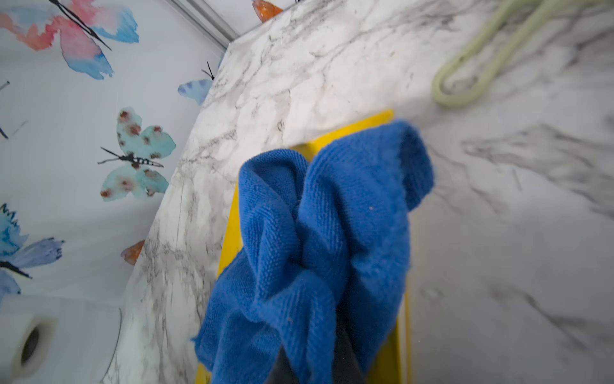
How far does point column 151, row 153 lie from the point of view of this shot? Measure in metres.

0.401 metres

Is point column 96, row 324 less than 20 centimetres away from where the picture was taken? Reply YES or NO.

NO

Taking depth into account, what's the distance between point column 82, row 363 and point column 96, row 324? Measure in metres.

0.039 metres

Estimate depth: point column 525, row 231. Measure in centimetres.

8.1 centimetres

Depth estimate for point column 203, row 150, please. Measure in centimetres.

31.2 centimetres

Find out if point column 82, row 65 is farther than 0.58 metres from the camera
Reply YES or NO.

NO

